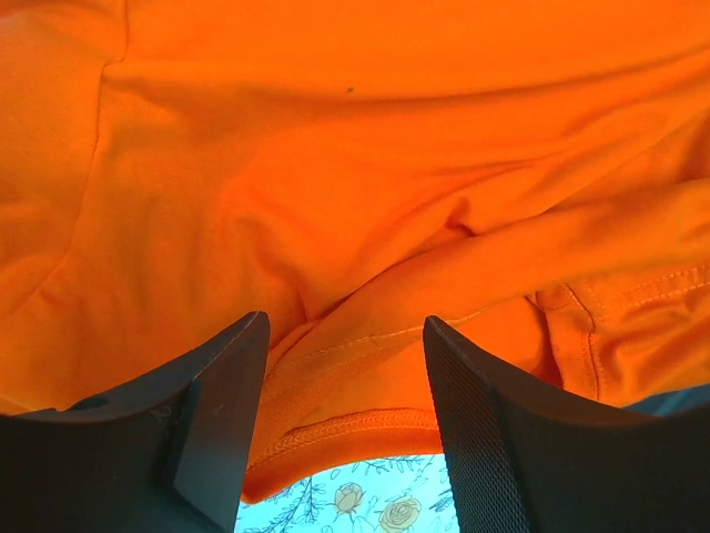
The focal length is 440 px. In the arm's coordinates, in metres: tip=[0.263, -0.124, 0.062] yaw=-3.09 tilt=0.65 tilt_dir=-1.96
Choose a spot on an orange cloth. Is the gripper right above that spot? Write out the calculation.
Orange cloth: pixel (358, 169)
Where the gripper would land: (314, 286)
Error right in the image ≈ 0.021 m
Error up in the image ≈ 0.048 m
Image right, in the arm's axes = (cos(yaw), sin(yaw)) = (cos(-3.09), sin(-3.09)) = (-0.999, -0.052)
Image up, in the arm's axes = (-sin(yaw), cos(yaw)) = (0.052, -0.999)
Move = error right * image right + error up * image up = 0.021 * (-0.999, -0.052) + 0.048 * (0.052, -0.999) = (-0.018, -0.049) m
New position = tip + move = (0.263, -0.124) + (-0.018, -0.049) = (0.245, -0.173) m
Length of the move = sqrt((-0.018)^2 + (-0.049)^2) = 0.052 m
Lined up (within 0.02 m)? 0.052 >= 0.02, so no
